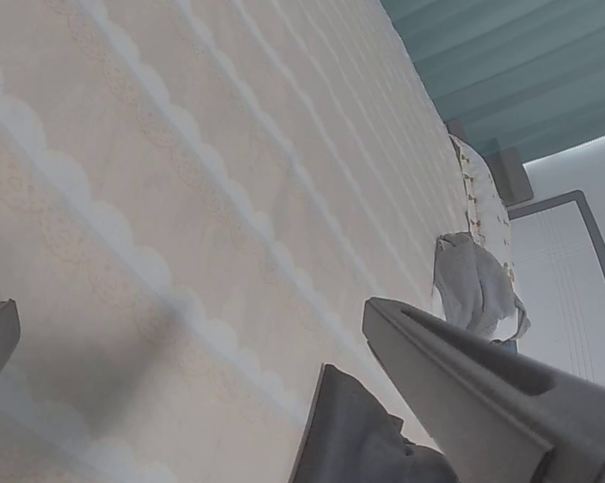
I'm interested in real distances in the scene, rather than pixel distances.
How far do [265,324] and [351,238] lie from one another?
162 mm

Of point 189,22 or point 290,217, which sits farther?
point 290,217

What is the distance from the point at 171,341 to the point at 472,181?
1347mm

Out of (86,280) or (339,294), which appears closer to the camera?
(86,280)

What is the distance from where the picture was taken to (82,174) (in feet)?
0.452

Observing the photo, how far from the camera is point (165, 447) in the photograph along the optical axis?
0.162 meters

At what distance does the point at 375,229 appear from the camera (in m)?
0.439

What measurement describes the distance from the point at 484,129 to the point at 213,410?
1.902 metres

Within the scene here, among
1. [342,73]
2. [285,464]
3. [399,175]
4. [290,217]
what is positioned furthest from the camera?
[399,175]

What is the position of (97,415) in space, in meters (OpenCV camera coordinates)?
(-0.074, 0.073, 0.135)

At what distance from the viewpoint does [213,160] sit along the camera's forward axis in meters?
0.214

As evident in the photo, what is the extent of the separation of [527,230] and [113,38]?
1.722m

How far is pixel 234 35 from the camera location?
25.7 cm

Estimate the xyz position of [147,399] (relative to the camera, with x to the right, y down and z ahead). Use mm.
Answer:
(-62, 72, 157)

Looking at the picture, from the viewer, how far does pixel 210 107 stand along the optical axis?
21.9 centimetres

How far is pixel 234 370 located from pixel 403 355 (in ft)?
0.447

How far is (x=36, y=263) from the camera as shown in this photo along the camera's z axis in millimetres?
118

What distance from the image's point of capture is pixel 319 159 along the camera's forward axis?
0.340m

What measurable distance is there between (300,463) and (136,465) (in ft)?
0.413

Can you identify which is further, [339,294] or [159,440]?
[339,294]

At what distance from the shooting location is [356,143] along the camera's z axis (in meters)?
0.446

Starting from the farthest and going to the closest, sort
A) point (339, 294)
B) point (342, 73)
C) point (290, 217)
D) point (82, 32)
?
point (342, 73) → point (339, 294) → point (290, 217) → point (82, 32)

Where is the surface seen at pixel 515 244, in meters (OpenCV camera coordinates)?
(0.851, 0.050, 1.522)
